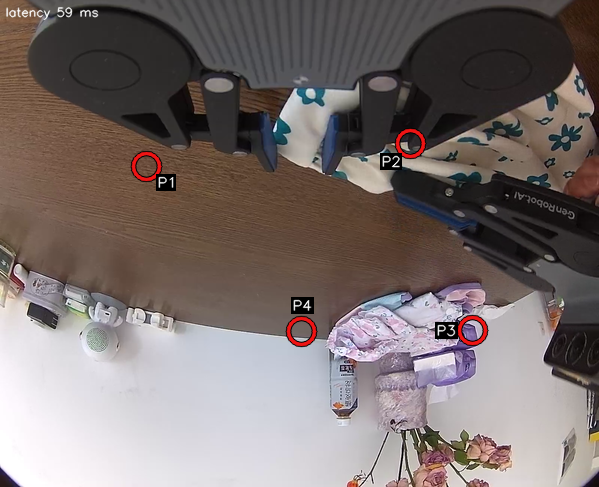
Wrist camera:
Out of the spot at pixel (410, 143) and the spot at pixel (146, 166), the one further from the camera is the spot at pixel (146, 166).
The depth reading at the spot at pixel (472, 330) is 51.6 cm.
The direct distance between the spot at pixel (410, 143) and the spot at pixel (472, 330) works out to 60.9 cm.
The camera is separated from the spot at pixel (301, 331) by 56.3 cm.
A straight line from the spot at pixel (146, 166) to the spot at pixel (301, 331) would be 47.2 cm long.
